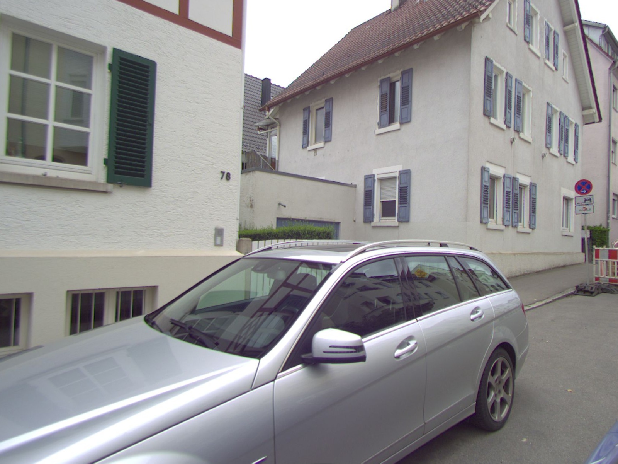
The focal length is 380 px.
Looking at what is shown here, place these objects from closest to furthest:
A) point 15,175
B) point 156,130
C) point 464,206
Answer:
1. point 15,175
2. point 156,130
3. point 464,206

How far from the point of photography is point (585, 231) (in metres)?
17.4

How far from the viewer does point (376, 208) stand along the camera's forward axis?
1246cm

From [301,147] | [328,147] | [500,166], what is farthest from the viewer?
[301,147]

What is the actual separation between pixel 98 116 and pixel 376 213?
29.8ft

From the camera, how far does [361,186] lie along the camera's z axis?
42.6 ft

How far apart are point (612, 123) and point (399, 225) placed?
51.0 ft

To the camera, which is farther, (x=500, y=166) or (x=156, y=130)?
(x=500, y=166)

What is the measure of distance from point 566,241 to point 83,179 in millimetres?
16315

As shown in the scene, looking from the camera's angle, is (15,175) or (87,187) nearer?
(15,175)

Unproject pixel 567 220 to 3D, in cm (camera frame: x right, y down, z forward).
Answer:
(1055, -43, 1518)

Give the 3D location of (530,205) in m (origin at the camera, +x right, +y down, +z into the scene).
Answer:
(7.45, -0.84, 12.61)

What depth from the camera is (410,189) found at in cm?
1134

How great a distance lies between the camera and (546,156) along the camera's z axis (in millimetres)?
13434

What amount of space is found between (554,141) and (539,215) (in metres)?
3.52

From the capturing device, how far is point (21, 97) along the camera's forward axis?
4475 millimetres

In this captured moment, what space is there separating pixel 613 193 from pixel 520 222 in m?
11.5

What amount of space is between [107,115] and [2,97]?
38.7 inches

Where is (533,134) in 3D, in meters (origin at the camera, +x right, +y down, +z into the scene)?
(7.59, -3.17, 12.63)

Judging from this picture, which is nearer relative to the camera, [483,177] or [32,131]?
[32,131]

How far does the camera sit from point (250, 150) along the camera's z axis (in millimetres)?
17252

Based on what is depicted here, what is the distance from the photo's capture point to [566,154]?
1462cm

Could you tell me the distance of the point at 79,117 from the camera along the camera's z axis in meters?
4.80
